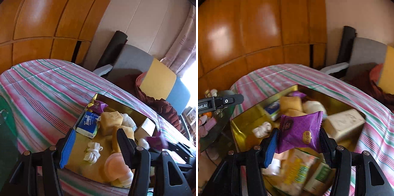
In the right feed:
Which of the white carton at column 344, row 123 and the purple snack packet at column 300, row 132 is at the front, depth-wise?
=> purple snack packet
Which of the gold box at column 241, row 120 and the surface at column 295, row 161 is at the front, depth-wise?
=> surface at column 295, row 161
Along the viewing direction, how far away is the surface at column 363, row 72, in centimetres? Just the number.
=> 62.8
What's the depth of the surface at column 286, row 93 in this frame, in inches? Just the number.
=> 13.1
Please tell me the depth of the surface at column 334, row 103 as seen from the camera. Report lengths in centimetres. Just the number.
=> 26.7
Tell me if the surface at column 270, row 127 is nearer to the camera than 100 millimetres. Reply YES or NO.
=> NO
